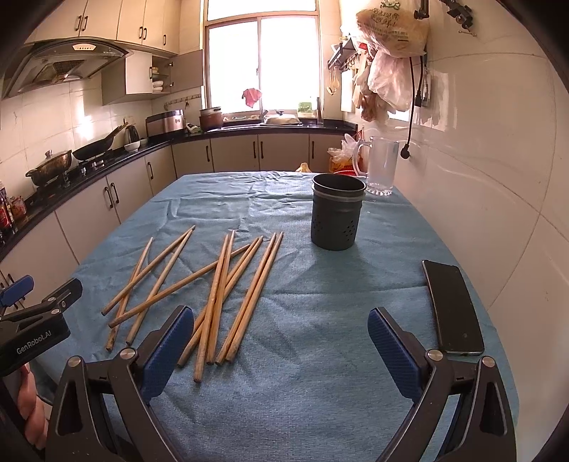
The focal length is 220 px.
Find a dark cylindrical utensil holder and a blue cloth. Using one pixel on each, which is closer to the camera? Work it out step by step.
Dark cylindrical utensil holder: at (338, 196), depth ≈ 28.0 cm
Blue cloth: at (309, 388), depth ≈ 16.3 cm
Comparison: 16.3 < 28.0
Closer to the camera: blue cloth
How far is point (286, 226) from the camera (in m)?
0.394
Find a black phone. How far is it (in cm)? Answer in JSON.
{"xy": [459, 324], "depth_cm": 18.7}
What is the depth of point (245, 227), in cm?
38.8
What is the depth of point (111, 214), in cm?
95.2
